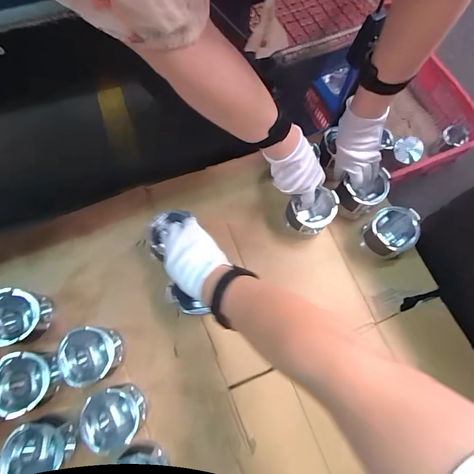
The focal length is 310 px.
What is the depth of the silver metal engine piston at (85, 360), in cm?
49.8
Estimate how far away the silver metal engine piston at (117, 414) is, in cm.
47.8
